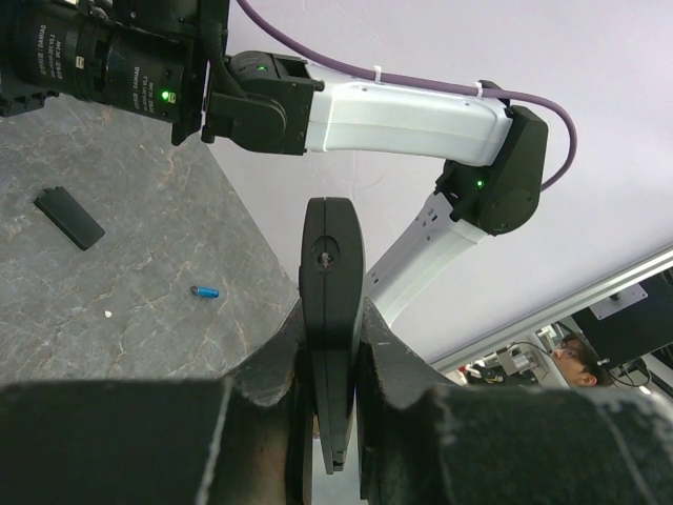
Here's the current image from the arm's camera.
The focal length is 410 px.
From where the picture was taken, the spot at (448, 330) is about 0.876 meters away.
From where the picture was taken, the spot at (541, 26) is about 0.726 meters away.
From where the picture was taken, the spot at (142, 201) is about 0.490 meters away.
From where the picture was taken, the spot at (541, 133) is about 0.352 meters away.
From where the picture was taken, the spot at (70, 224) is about 0.362 meters away.
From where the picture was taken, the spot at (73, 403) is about 0.033 meters away.
